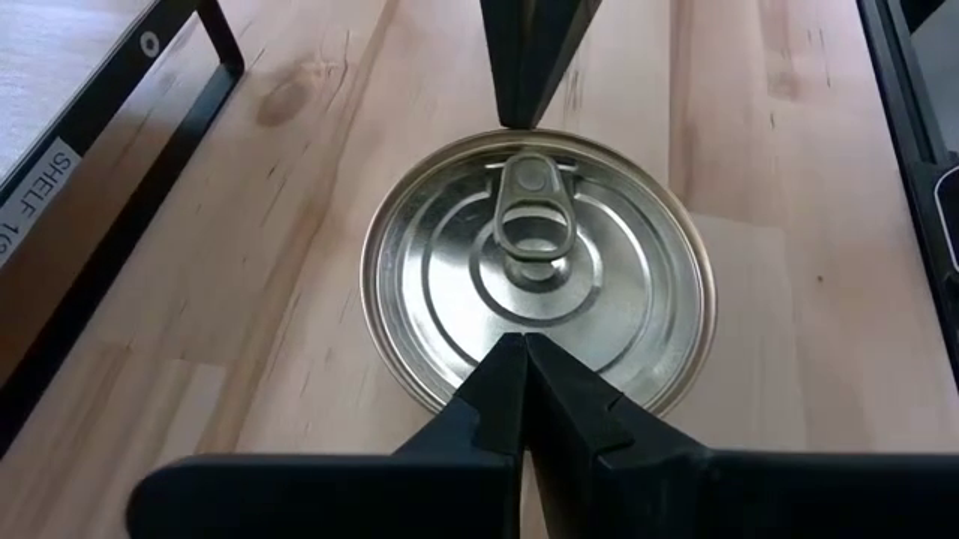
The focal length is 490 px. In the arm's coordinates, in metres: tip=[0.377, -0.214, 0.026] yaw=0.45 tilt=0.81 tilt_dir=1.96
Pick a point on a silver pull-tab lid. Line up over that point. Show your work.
Silver pull-tab lid: at (532, 270)
Spot straight below the gripper: (511, 393)
Gap right in the picture ≈ 0.002 m
Gap up in the picture ≈ 0.021 m
Picture right, in the arm's axes = (cos(yaw), sin(yaw)) = (cos(0.45), sin(0.45)) = (0.900, 0.435)
Picture up, in the arm's axes = (-sin(yaw), cos(yaw)) = (-0.435, 0.900)
Move = gap right × picture right + gap up × picture up = 0.002 × (0.900, 0.435) + 0.021 × (-0.435, 0.900) = (-0.007, 0.020) m
Target = tip + move = (0.377, -0.214) + (-0.007, 0.020) = (0.370, -0.194) m
Distance to move = √((-0.007)² + 0.020²) = 0.021 m
Lined up before moving (within 0.02 m)? 0.021 ≥ 0.02, so no
